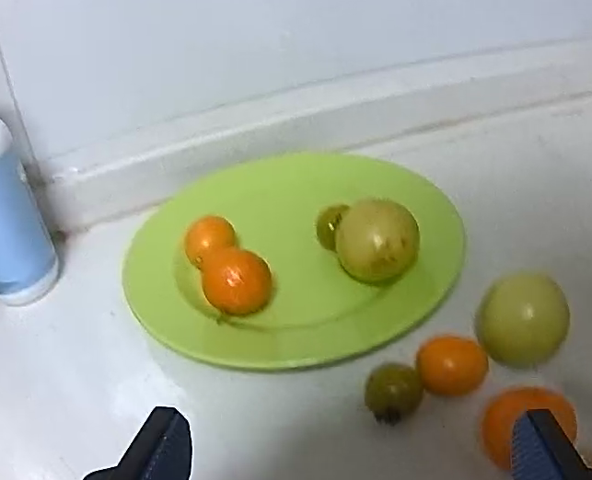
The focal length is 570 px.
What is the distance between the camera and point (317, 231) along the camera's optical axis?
0.366 m

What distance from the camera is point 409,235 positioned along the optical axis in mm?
319

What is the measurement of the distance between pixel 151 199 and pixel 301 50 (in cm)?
17.4

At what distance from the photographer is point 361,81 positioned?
483 mm

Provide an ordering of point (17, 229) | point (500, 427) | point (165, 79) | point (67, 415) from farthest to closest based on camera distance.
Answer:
point (165, 79)
point (17, 229)
point (67, 415)
point (500, 427)

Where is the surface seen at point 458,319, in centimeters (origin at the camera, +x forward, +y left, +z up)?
(31.5, -9.3, -4.6)

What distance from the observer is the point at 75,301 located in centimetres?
37.5

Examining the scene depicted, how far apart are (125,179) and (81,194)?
0.126 ft

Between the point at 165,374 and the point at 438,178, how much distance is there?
0.263 meters

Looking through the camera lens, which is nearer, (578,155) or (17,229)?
(17,229)

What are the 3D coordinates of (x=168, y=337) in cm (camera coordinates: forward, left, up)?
(30.4, 7.1, -5.3)

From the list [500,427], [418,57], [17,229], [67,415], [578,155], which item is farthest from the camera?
[418,57]

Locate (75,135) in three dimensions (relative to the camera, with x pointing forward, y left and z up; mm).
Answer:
(422, 176, 84)

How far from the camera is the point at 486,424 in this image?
0.227 meters

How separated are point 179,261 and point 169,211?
5.5 centimetres

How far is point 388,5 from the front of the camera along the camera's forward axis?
452 mm

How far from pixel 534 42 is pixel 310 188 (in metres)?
0.299

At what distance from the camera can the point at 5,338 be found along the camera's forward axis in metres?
0.351

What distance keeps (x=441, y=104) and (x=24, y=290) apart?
1.280 ft

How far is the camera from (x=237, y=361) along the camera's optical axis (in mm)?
285

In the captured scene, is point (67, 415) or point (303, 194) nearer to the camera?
point (67, 415)

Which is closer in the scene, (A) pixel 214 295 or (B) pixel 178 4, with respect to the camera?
(A) pixel 214 295

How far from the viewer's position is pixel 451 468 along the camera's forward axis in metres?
0.238
